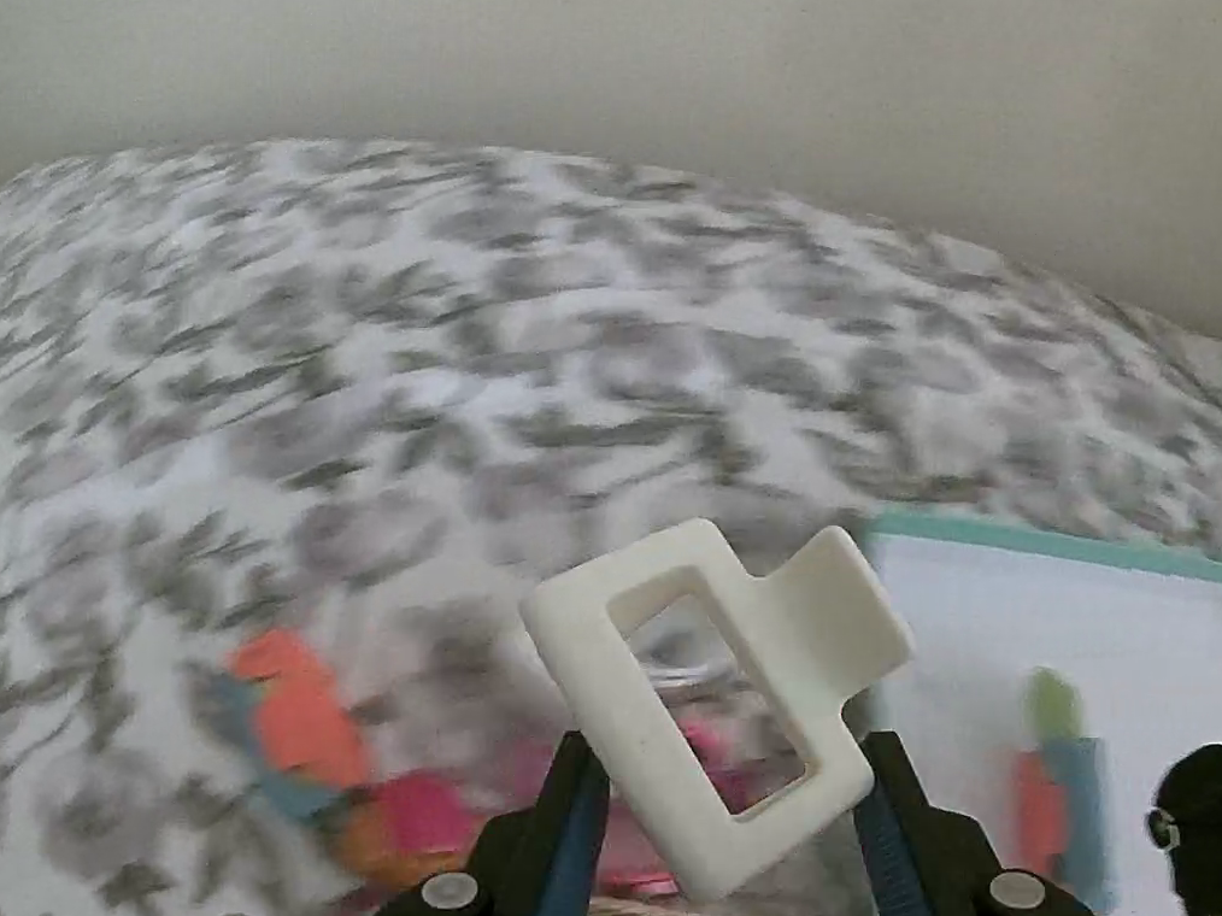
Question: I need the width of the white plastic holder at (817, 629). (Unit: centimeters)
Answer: My estimate is 4.8 cm.

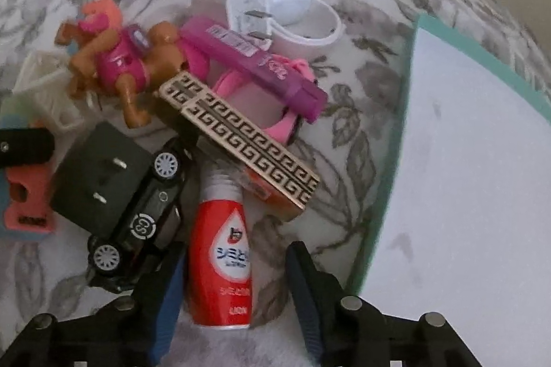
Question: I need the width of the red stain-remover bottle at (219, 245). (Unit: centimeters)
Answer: My estimate is 2.3 cm.

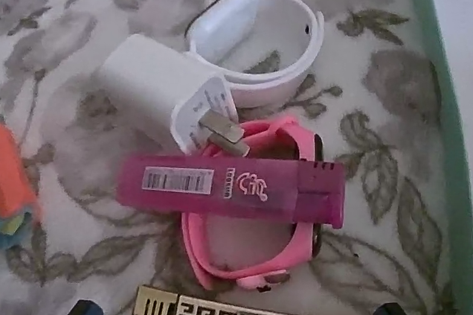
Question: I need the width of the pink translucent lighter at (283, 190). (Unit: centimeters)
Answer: My estimate is 1.9 cm.

